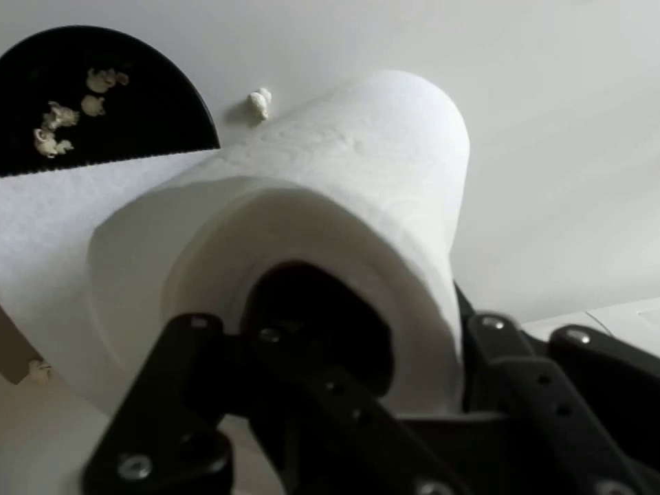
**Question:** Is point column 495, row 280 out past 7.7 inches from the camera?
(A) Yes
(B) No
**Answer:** (A) Yes

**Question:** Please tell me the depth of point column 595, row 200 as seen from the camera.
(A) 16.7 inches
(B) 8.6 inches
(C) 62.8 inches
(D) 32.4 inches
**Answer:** (A) 16.7 inches

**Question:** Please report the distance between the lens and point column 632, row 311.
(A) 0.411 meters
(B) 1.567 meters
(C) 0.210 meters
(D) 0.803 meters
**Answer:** (A) 0.411 meters

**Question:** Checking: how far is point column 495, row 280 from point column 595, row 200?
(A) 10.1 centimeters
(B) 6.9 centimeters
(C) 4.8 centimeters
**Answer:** (A) 10.1 centimeters

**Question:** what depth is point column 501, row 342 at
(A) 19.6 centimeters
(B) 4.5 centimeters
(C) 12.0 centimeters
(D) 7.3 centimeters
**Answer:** (C) 12.0 centimeters

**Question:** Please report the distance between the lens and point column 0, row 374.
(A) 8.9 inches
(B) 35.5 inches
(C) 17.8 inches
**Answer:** (C) 17.8 inches

